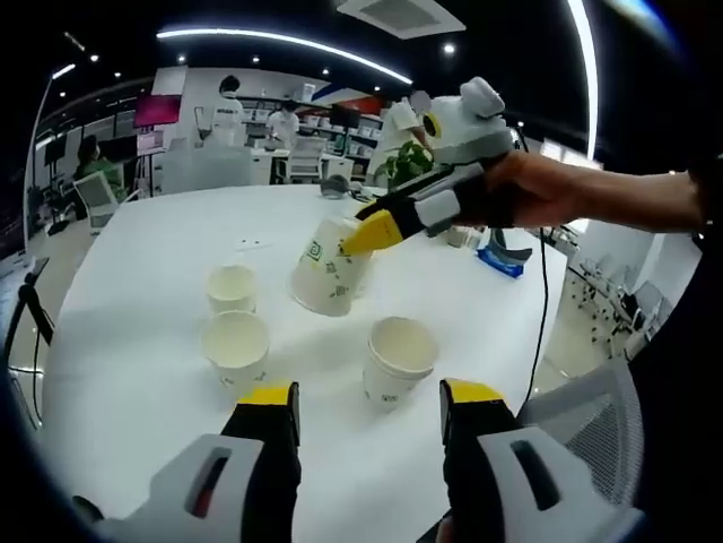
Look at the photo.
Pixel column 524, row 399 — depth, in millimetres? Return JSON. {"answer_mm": 281}
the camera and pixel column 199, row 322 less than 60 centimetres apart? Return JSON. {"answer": true}
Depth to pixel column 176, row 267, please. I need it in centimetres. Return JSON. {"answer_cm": 37.2}
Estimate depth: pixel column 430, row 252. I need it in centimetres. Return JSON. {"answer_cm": 69.8}
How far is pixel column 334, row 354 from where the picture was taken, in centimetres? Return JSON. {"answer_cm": 31.0}
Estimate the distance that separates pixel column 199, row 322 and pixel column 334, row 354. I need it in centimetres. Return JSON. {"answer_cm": 21.0}
